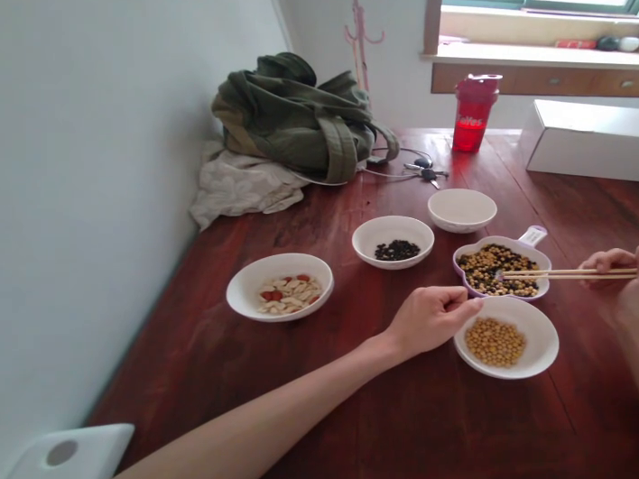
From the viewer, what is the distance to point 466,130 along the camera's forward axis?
24.44 inches

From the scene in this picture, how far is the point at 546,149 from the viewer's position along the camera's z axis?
49.4 centimetres

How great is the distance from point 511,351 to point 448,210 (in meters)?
0.290

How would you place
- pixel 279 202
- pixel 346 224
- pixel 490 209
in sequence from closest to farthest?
pixel 490 209
pixel 346 224
pixel 279 202

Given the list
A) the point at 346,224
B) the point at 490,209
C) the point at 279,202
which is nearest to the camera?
the point at 490,209

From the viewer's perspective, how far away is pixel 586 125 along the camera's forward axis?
1.501ft

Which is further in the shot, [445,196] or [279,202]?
[279,202]

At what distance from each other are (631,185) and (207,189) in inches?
34.82

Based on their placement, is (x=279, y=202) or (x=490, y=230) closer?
(x=490, y=230)

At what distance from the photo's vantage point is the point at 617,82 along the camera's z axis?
1.233 metres

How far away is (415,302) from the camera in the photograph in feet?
1.021

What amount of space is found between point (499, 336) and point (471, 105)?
63.1cm

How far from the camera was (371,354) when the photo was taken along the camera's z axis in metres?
0.286

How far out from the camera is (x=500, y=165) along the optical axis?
1.970 feet

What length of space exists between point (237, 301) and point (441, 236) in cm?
31.2

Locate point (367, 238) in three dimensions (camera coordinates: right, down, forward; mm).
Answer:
(72, -2, 450)

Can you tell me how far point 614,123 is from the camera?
17.84 inches

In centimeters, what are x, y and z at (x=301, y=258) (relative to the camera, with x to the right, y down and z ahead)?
(-2.2, 3.6, 43.6)

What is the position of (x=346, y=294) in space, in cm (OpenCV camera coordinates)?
(3.7, 10.4, 41.7)

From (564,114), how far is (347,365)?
76.4 centimetres

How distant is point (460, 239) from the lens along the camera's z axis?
44.8cm

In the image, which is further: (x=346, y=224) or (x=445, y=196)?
(x=346, y=224)

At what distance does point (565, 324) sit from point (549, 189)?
0.401 meters
